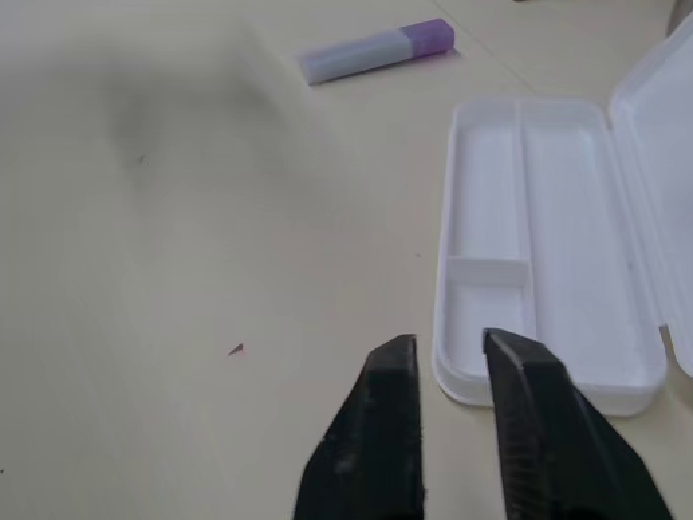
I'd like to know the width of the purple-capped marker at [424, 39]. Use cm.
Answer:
2
